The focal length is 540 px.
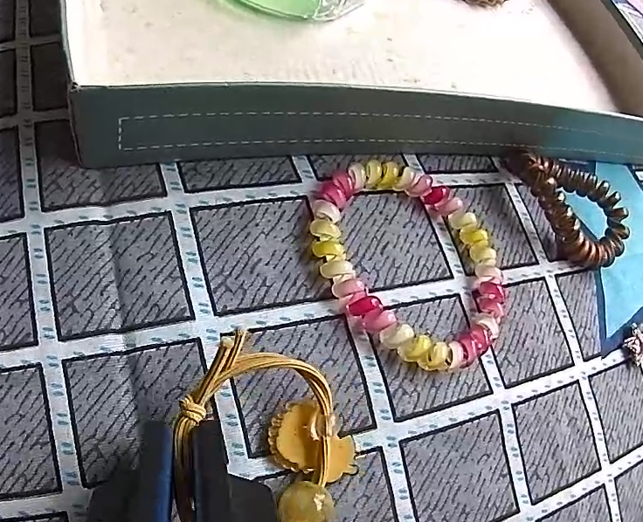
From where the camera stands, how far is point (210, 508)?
0.084 meters

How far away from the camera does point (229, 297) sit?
0.148 m

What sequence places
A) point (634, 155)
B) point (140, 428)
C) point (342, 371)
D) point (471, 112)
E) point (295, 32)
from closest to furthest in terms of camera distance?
1. point (140, 428)
2. point (342, 371)
3. point (471, 112)
4. point (295, 32)
5. point (634, 155)

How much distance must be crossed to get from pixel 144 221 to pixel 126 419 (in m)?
0.057

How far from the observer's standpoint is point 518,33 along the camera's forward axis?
25.5cm

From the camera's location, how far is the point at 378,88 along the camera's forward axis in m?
0.151

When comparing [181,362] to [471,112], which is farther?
[471,112]

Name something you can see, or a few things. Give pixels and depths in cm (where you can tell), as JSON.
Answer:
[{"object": "tray", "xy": [353, 130], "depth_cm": 16.9}, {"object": "yellow cord hair tie", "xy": [270, 401]}]

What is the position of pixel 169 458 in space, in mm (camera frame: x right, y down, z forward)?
(-30, 40, 100)

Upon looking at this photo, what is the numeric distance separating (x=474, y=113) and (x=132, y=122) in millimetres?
110

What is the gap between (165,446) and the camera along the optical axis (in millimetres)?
102

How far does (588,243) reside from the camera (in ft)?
0.635

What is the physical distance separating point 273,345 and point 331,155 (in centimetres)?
7.0

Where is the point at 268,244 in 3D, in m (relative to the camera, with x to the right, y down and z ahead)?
(-0.015, -0.005, 0.158)

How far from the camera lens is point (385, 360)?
155 millimetres

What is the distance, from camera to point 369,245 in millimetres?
170

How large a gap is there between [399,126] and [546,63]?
0.449 feet

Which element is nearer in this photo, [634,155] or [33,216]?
[33,216]
